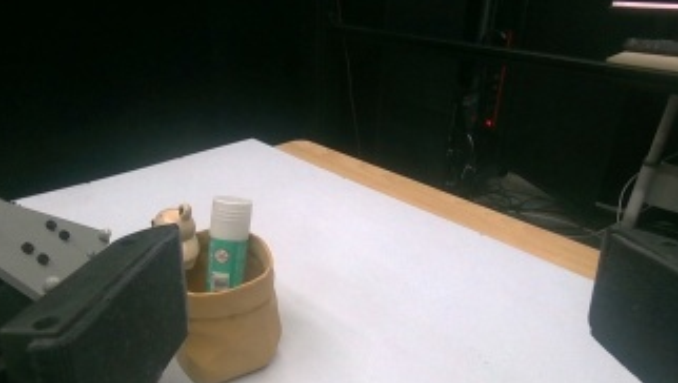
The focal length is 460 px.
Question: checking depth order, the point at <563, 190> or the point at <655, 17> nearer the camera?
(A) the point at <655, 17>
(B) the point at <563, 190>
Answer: (A) the point at <655, 17>

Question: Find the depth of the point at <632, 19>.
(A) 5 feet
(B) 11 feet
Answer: (A) 5 feet

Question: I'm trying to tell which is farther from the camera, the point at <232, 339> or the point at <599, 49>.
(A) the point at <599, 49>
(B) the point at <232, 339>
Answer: (A) the point at <599, 49>

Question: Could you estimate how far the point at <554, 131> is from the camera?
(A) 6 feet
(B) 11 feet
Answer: (A) 6 feet

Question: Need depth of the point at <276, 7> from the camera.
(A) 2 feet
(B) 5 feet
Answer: (B) 5 feet

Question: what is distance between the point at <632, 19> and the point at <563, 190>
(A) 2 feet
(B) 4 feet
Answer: (A) 2 feet

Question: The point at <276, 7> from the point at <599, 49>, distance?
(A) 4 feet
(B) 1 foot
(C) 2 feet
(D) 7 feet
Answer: (A) 4 feet

